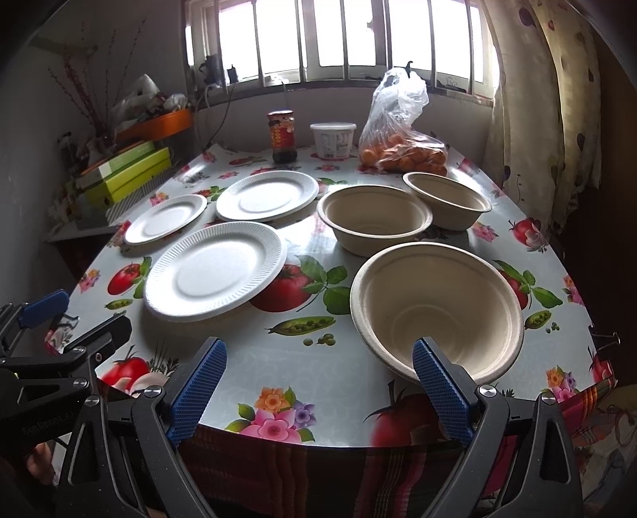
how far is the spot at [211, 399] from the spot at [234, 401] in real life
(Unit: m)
0.019m or so.
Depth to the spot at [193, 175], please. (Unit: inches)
22.1in or so.
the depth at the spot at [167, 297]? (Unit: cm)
I'd say 22.5cm.
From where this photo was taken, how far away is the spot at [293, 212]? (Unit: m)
It's 0.360m away.
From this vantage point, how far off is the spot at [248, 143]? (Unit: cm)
That's 74.3cm.
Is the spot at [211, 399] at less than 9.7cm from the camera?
No.
